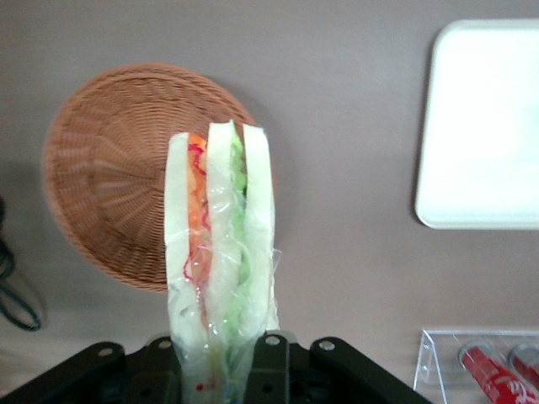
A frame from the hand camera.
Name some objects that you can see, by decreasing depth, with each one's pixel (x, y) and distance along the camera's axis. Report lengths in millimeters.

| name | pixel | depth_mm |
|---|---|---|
| red soda can | [498, 384] | 454 |
| white tray | [479, 167] | 450 |
| brown wicker basket | [106, 147] | 439 |

